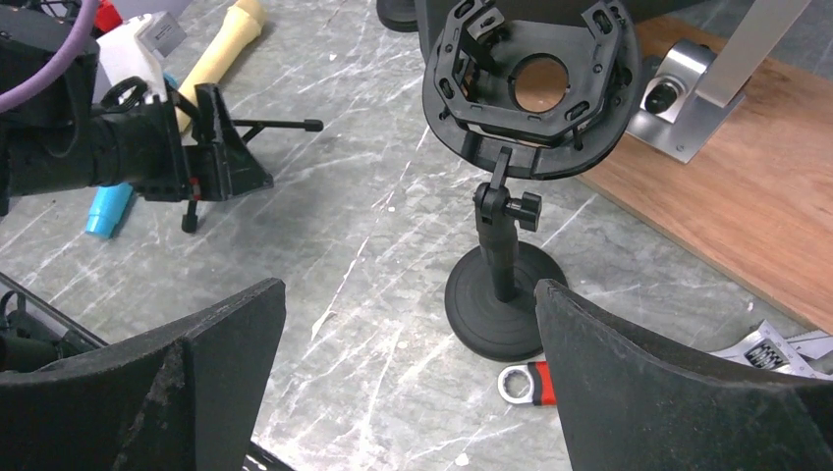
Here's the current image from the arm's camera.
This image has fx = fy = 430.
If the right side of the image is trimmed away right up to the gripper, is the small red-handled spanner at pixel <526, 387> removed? Yes
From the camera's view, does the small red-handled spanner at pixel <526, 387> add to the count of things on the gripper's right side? Yes
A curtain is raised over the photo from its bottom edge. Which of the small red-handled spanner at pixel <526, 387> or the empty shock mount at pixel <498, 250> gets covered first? The small red-handled spanner
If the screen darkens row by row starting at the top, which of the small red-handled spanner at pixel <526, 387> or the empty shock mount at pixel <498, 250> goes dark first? The empty shock mount
